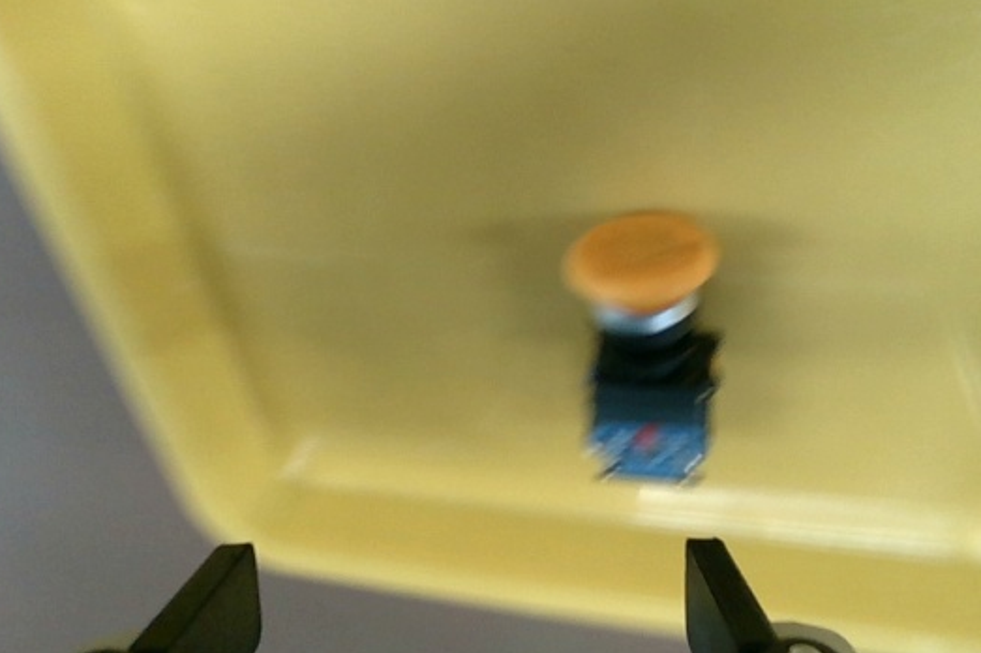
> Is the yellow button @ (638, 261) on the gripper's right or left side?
right
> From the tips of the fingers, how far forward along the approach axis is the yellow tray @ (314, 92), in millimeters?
64
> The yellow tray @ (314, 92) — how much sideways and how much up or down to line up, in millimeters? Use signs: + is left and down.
(+49, -111)
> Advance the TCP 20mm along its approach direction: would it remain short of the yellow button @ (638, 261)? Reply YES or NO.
YES
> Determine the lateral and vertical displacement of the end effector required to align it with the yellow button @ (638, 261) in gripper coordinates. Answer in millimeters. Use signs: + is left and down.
(-43, -63)
